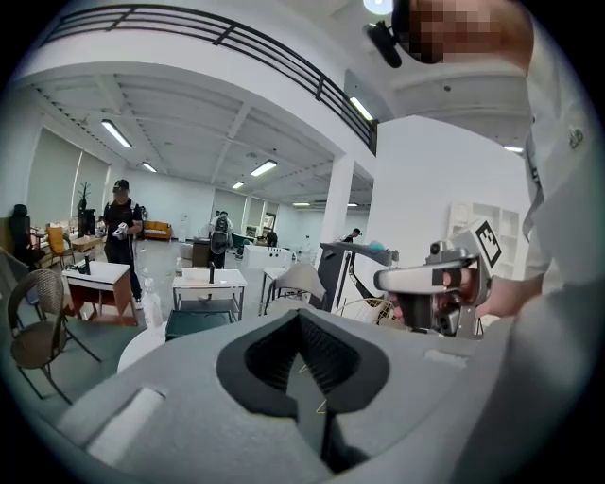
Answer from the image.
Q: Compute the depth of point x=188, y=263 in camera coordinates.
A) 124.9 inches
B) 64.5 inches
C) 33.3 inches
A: A
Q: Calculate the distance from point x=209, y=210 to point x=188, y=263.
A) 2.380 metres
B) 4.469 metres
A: A
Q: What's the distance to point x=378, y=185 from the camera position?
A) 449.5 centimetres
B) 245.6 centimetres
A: B
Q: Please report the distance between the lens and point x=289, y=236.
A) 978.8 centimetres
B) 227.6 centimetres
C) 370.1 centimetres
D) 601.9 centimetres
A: D
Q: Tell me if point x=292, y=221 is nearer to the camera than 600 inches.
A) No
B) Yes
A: B
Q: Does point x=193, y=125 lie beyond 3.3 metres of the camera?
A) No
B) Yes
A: A
